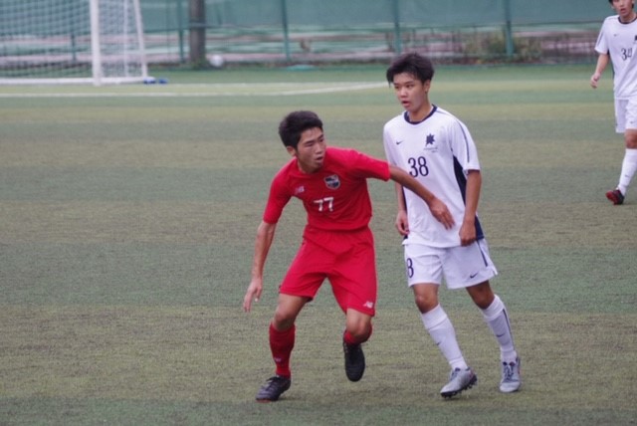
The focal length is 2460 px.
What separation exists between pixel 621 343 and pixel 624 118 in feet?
35.6

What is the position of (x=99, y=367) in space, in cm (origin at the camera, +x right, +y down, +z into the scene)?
(-121, 85, 1351)

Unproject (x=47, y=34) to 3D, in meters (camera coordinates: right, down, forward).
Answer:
(-7.21, -4.75, 65.37)

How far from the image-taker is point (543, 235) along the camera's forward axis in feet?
68.1

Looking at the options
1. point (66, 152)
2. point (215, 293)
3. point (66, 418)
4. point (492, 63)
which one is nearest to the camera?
point (66, 418)

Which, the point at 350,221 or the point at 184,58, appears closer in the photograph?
the point at 350,221

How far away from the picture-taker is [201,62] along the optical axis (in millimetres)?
69687

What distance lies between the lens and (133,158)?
32.0 m

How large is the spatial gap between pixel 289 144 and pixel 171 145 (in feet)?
73.9

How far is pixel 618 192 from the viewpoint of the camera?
23.4 meters

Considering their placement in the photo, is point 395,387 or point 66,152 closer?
point 395,387

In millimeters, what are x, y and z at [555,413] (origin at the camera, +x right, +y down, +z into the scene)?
(1108, 936, 11469)

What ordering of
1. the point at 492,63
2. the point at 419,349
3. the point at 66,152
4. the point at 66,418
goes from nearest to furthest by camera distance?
the point at 66,418, the point at 419,349, the point at 66,152, the point at 492,63

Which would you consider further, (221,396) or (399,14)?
(399,14)

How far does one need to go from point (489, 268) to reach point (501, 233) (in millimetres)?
8905

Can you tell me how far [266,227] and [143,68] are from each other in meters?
49.2

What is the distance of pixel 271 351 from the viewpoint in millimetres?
13586

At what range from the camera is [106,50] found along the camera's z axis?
6159 cm

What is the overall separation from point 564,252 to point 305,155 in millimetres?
7672

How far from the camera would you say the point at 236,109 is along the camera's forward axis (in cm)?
4434

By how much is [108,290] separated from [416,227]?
544 centimetres

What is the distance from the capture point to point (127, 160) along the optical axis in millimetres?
31594

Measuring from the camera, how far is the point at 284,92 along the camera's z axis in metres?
51.3
